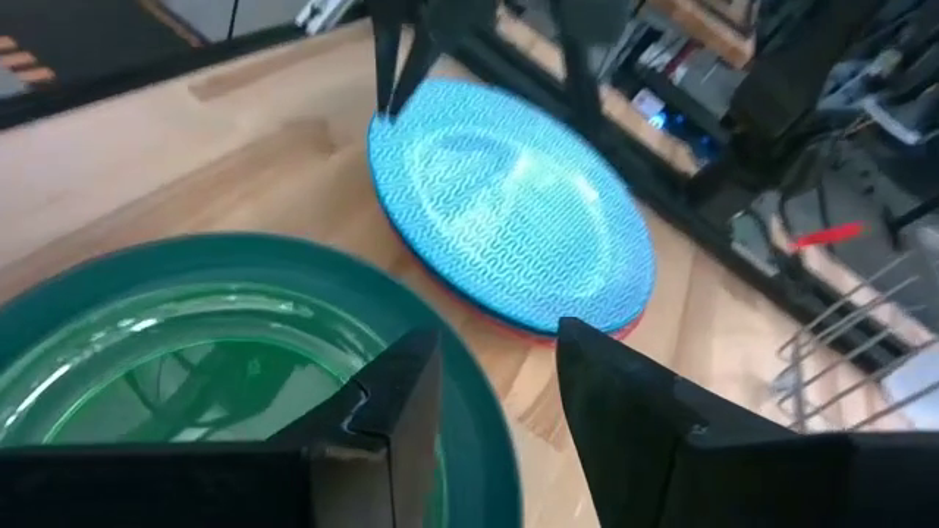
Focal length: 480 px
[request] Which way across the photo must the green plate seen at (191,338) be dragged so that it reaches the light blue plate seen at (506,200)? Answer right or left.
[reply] right
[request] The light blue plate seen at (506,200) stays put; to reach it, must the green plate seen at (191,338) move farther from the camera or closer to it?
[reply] farther
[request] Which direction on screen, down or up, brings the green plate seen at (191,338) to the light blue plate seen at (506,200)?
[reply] up
